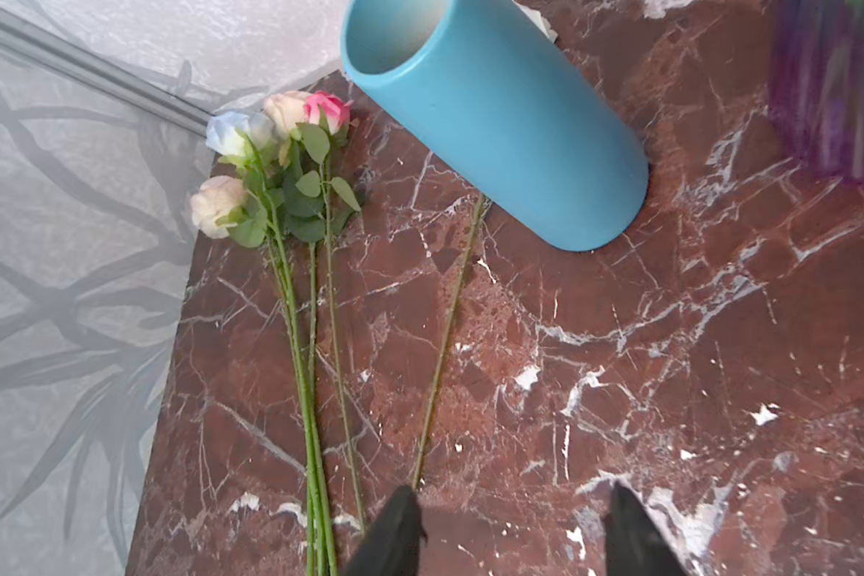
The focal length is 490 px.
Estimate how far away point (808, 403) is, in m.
0.275
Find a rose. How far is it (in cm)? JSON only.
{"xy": [232, 126], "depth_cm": 56.1}
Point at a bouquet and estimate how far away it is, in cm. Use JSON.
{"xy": [286, 196], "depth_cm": 56.8}
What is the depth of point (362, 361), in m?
0.468
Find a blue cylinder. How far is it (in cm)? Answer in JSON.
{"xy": [446, 52], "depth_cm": 19.9}
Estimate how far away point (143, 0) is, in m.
0.590
